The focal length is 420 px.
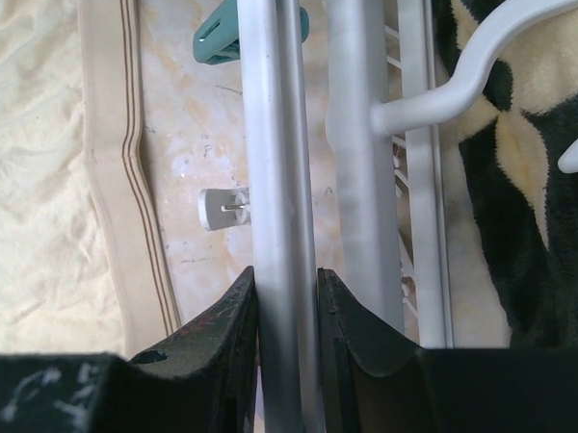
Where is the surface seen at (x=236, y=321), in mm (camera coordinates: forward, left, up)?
(96, 12, -24)

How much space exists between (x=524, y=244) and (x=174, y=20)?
232mm

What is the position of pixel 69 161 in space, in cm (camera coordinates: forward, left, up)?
(26.2, 13.6, 3.4)

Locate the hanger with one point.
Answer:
[357, 132]

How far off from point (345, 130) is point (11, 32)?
0.233 m

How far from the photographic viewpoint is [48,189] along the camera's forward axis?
0.875 ft

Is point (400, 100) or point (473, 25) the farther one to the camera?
point (473, 25)

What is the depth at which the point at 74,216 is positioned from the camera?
0.266 meters

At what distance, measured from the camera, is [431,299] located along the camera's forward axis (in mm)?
205

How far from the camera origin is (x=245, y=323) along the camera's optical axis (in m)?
0.102

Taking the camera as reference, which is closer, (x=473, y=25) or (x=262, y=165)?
(x=262, y=165)

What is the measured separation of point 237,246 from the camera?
25.7 cm

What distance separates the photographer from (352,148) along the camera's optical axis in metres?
0.161

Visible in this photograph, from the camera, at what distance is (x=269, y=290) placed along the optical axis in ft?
0.389

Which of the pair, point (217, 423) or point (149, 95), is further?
point (149, 95)

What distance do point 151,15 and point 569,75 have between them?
0.745 feet

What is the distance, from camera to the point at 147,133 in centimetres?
26.1

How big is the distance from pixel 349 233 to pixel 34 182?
0.701 feet
